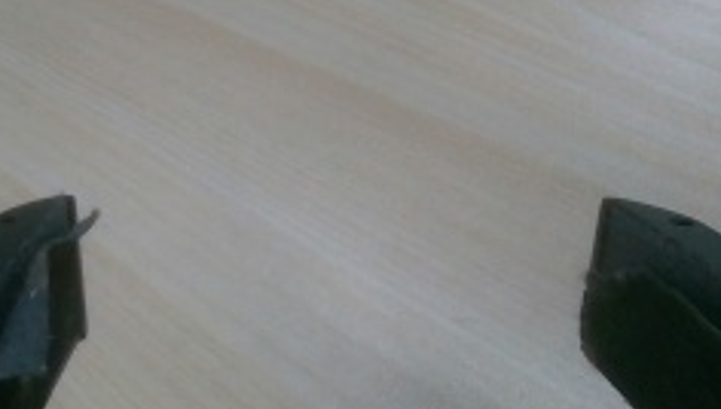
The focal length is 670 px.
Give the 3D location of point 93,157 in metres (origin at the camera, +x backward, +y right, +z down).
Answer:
(-0.190, -0.080, -0.014)

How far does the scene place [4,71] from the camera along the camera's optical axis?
0.216 metres

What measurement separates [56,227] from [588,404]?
4.29 inches

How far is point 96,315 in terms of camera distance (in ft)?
0.526

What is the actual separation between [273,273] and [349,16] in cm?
9.2

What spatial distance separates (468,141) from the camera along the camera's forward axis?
17.9 centimetres

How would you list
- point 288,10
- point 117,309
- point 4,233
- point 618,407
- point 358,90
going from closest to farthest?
1. point 4,233
2. point 618,407
3. point 117,309
4. point 358,90
5. point 288,10

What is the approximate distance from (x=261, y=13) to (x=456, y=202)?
0.315ft

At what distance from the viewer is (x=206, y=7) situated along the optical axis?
0.221m

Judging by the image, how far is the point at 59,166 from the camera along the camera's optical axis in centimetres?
18.9

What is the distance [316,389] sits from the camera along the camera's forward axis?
147mm

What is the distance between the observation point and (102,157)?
7.47 inches

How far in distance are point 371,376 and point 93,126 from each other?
11.6 cm

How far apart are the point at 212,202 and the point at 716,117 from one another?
0.129m

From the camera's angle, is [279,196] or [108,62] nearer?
[279,196]

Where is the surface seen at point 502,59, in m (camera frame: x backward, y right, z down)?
(-0.194, 0.039, -0.041)

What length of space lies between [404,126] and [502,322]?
0.060m

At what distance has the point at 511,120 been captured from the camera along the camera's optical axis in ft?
0.595

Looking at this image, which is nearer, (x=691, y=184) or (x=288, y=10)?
(x=691, y=184)

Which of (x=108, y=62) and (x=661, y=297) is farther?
(x=108, y=62)

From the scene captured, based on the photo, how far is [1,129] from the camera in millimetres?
201

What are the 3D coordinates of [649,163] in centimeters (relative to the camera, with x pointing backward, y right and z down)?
(-17.0, 6.9, -1.0)

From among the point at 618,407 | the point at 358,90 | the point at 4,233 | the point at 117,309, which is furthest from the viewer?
the point at 358,90
